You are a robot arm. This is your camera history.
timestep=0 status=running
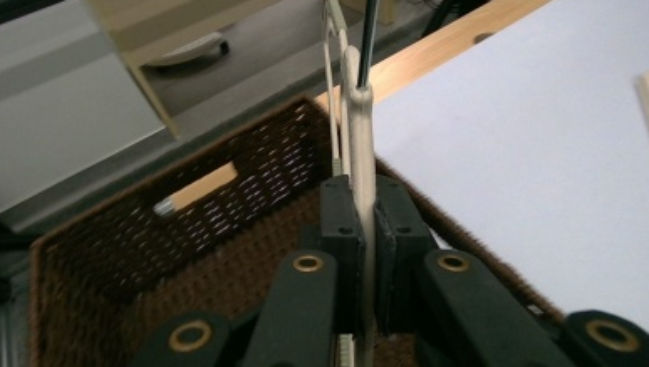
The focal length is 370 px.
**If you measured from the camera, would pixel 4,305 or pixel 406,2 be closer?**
pixel 4,305

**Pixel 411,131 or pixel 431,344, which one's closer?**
pixel 431,344

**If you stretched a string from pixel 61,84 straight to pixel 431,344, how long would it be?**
around 1438 mm

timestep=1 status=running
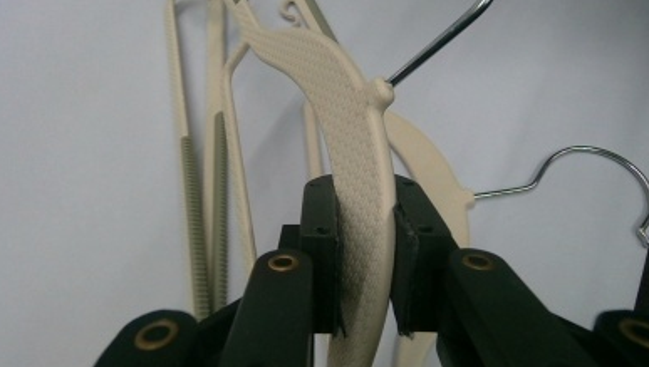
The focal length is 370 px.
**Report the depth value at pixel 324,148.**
around 195 mm

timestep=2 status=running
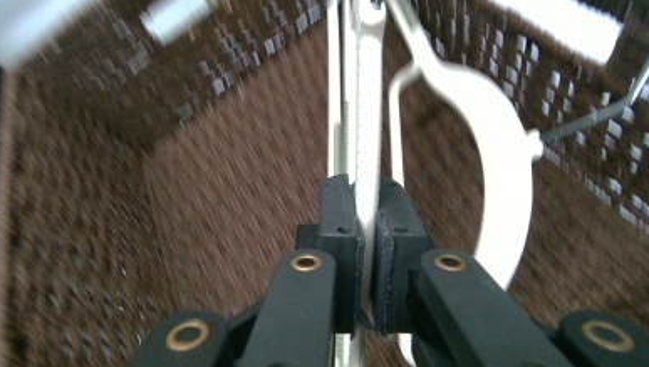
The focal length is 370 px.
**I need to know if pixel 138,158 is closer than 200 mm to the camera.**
no

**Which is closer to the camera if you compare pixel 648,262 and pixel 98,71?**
pixel 648,262

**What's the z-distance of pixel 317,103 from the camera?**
around 289 mm

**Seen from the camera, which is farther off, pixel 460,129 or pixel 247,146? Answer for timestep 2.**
pixel 247,146

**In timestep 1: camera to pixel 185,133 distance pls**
around 211 mm

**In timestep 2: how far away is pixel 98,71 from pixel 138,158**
around 85 mm

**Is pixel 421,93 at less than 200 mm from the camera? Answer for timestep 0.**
no

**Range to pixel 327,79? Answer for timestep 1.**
around 96 mm

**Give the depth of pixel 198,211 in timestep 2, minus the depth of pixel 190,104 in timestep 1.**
70 mm

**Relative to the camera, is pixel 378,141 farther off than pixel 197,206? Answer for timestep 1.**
no

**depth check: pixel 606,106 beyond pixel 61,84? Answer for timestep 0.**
no

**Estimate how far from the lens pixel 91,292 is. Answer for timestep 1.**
around 175 mm

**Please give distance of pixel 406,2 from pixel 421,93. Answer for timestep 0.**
around 1637 mm

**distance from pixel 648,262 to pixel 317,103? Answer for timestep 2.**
around 222 mm

